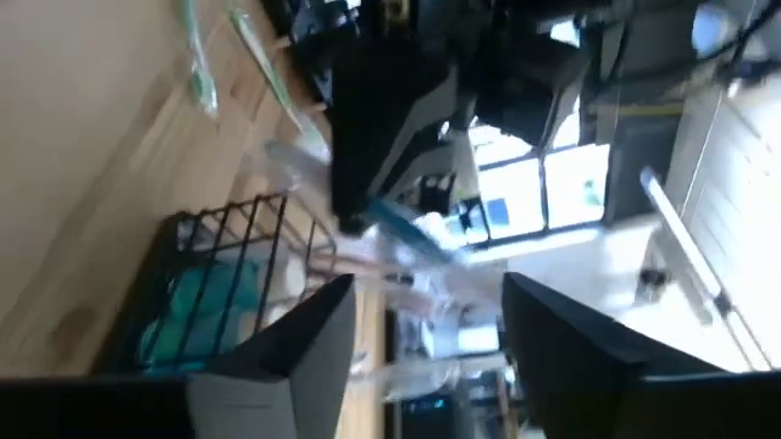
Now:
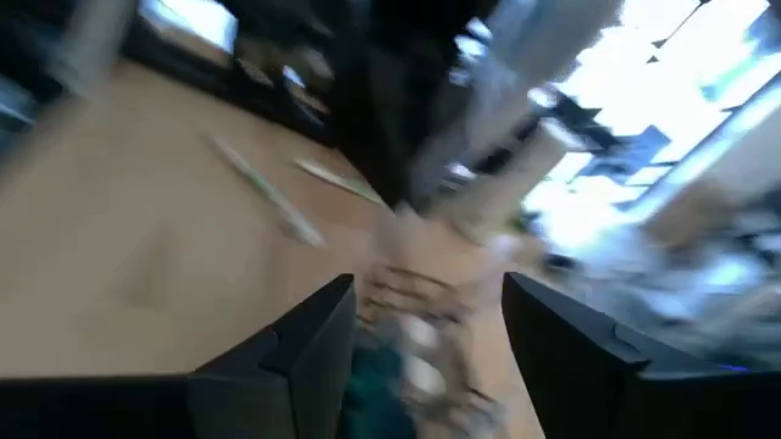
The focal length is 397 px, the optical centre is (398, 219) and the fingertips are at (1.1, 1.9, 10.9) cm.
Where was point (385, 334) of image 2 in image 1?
[256, 255]
